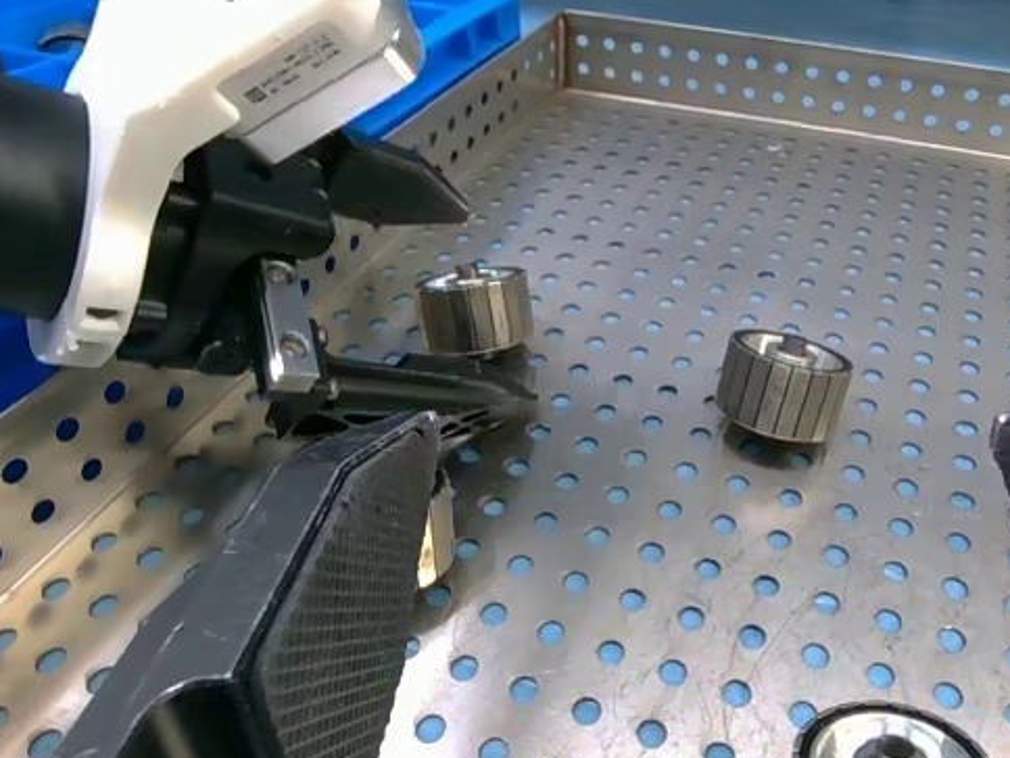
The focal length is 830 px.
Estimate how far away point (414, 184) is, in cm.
26.0
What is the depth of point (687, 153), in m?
0.40
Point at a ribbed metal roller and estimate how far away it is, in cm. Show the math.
Location: (474, 305)
Edge pixels: (419, 316), (531, 302)
Size in the image = √((531 − 419)² + (316 − 302)²) = 113 px
Physical size ≈ 3.6 cm
Distance = focal length × physical size ÷ size in the image = 830 × 3.6 ÷ 113 = 26.4 cm
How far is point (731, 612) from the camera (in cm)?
20.4
